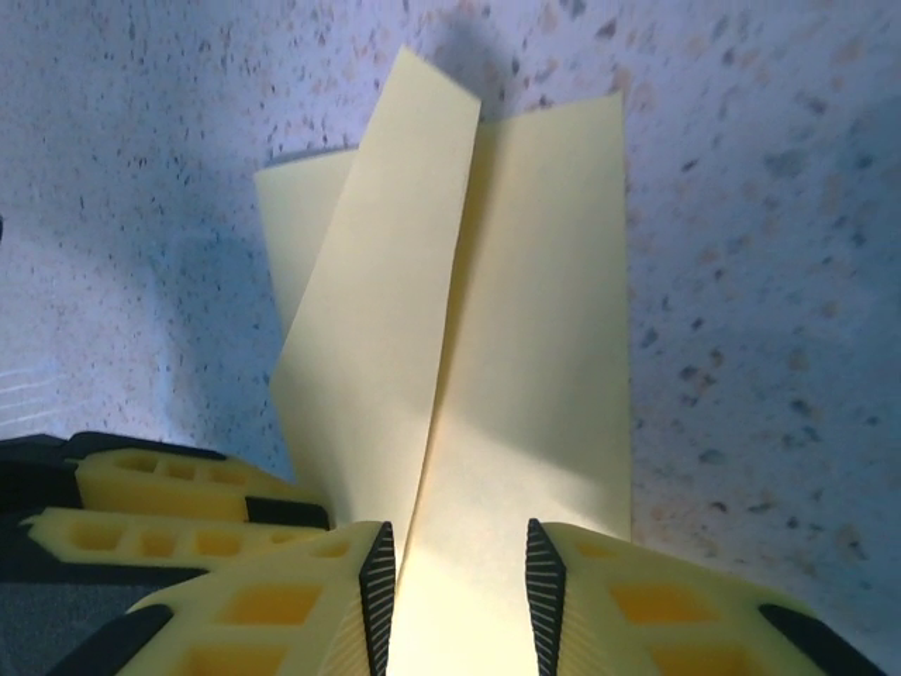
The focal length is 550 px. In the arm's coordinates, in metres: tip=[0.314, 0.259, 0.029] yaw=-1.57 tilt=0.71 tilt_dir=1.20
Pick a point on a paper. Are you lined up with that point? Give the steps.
Paper: at (355, 373)
Going straight down, the gripper lands at: (528, 498)
Offset right in the picture ≈ -0.048 m
Offset up in the picture ≈ 0.017 m
Picture right, in the arm's axes = (cos(yaw), sin(yaw)) = (cos(-1.57), sin(-1.57)) = (0.001, -1.000)
Picture up, in the arm's axes = (-sin(yaw), cos(yaw)) = (1.000, 0.001)
Move = offset right × picture right + offset up × picture up = -0.048 × (0.001, -1.000) + 0.017 × (1.000, 0.001) = (0.017, 0.048) m
Target = tip + move = (0.314, 0.259) + (0.017, 0.048) = (0.331, 0.307) m
Distance to move = √(0.017² + 0.048²) = 0.051 m
Lined up (within 0.02 m)? 0.051 ≥ 0.02, so no
